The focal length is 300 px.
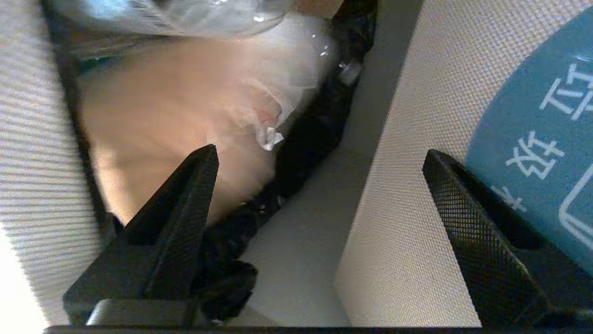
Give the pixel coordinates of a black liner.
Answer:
[315, 135]

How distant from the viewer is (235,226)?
263 millimetres

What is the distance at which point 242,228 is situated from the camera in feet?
0.881

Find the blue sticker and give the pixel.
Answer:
[537, 139]
